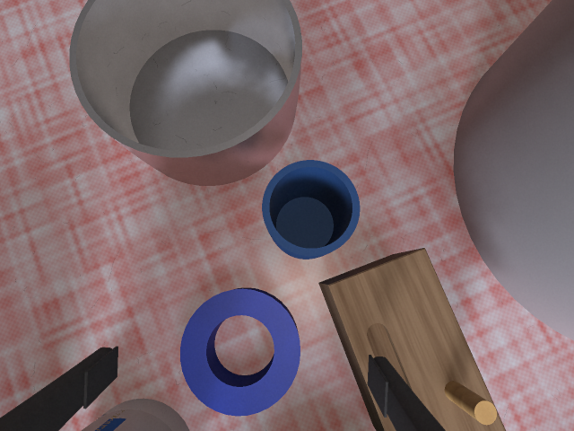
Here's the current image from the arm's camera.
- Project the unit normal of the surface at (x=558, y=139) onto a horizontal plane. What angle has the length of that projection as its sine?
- ~89°.
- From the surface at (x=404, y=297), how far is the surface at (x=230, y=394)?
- ~9.1cm.
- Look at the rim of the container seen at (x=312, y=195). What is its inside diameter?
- ~3.4cm.
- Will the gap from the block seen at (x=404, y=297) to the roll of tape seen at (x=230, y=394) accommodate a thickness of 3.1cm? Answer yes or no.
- No.
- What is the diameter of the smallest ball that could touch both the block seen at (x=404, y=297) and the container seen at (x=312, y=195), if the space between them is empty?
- ~1.2cm.
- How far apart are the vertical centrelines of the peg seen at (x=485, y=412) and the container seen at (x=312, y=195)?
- ~9.0cm.
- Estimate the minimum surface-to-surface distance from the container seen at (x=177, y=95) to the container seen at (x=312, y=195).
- ~2.0cm.
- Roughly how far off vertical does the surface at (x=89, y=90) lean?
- ~0°.
